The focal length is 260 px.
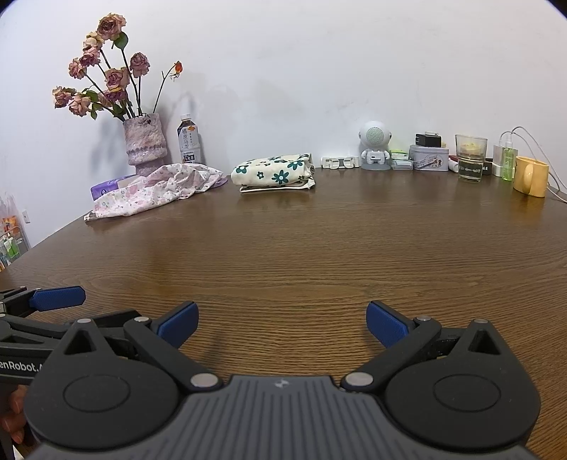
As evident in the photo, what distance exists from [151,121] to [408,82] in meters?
0.752

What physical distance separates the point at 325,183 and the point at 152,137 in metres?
0.535

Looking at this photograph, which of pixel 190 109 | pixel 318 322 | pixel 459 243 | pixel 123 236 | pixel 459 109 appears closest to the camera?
pixel 318 322

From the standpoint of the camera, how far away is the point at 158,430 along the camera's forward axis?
0.036 m

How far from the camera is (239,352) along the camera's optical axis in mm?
168

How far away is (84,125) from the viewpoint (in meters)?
0.801

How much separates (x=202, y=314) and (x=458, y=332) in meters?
0.189

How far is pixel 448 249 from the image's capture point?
0.252 meters

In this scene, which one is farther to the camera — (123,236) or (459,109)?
(459,109)

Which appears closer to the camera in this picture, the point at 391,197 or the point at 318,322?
the point at 318,322

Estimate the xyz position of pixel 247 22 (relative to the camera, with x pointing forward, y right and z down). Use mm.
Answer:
(579, -105, -635)

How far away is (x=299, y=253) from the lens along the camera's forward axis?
0.287m

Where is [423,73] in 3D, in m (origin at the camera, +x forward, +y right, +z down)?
(0.559, 0.395, -0.468)

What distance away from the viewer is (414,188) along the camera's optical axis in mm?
467

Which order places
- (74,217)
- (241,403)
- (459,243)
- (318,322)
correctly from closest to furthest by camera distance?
(241,403) → (318,322) → (459,243) → (74,217)

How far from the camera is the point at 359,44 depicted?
1.850 feet

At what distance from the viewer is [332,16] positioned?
53.7 cm

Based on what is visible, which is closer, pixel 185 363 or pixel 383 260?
pixel 185 363

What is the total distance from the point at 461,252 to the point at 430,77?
0.610 meters

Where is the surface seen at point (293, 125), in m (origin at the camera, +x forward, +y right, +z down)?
(0.704, 0.029, -0.323)

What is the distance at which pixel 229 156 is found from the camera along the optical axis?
77.3 cm

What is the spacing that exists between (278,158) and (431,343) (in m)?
0.547

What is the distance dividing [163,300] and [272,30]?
0.749 m
